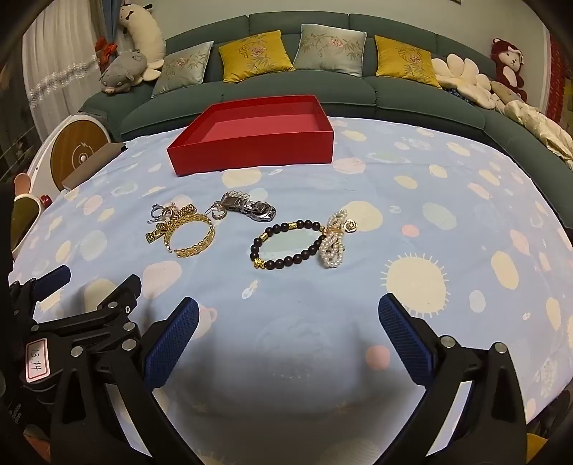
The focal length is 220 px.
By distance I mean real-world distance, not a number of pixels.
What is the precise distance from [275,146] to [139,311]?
252 mm

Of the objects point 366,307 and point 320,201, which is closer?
point 366,307

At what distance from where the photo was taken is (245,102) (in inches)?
16.99

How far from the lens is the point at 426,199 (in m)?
0.239

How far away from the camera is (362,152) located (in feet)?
1.051

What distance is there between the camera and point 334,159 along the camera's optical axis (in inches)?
12.07

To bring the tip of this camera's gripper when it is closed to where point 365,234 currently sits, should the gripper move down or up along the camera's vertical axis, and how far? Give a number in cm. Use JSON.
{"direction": "up", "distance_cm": 3.5}

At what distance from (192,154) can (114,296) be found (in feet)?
0.768

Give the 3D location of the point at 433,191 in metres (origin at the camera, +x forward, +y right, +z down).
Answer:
(0.249, 0.200, -0.055)

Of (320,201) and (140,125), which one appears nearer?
(320,201)

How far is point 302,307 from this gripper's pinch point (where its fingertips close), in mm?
41

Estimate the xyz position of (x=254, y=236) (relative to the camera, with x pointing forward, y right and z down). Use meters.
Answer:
(0.215, -0.031, 0.004)

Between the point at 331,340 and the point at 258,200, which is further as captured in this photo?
the point at 258,200

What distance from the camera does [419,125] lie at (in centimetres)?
82.0

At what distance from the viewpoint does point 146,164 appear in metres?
0.359

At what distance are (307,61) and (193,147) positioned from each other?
1194 millimetres

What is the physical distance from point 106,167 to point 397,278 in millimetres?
605

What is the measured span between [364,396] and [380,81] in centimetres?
122.0

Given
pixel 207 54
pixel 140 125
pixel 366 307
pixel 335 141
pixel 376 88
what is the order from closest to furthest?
1. pixel 366 307
2. pixel 335 141
3. pixel 376 88
4. pixel 140 125
5. pixel 207 54

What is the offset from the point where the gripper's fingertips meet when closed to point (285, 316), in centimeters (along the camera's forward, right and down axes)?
(2.9, -0.2, 2.7)

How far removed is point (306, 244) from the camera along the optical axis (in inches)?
8.11

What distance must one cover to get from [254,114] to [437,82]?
4.096ft

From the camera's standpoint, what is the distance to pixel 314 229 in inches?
8.52

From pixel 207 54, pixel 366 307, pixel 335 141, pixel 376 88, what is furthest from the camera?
pixel 207 54

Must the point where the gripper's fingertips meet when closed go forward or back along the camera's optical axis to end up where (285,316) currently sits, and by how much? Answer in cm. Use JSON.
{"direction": "forward", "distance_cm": 2.9}

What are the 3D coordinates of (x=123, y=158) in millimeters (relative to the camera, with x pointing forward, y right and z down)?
(398, -390, -174)

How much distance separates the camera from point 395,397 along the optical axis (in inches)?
4.12
